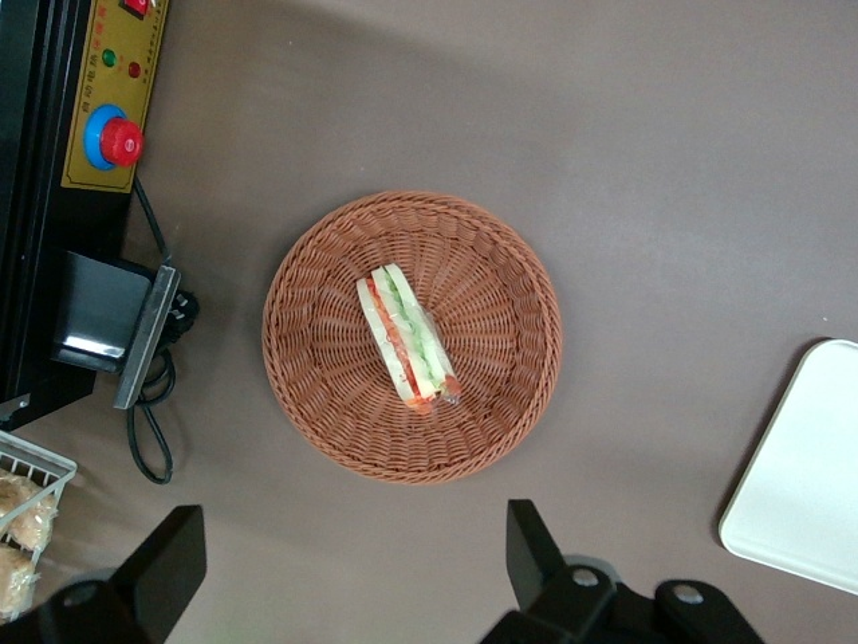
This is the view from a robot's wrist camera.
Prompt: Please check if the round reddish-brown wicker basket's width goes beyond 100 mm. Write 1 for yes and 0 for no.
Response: 1

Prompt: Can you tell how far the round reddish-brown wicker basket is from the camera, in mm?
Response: 550 mm.

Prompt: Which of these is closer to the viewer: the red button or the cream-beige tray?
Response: It looks like the red button is nearer.

